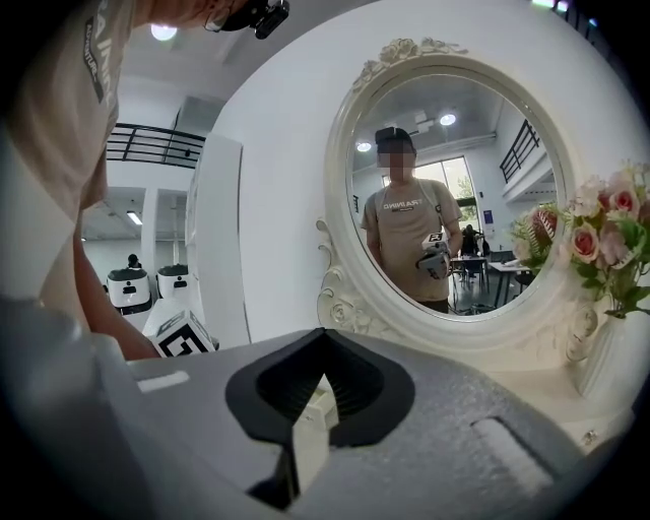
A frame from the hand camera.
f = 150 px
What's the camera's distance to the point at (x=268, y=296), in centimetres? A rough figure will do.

~65 centimetres.

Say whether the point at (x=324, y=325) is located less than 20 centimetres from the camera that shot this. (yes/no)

No.

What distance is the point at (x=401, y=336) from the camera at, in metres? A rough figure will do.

~0.26 metres.

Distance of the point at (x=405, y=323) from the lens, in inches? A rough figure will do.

~10 inches.

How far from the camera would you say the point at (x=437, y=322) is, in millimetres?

~222 millimetres.

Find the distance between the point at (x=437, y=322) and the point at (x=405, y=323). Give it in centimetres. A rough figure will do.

~6 centimetres.

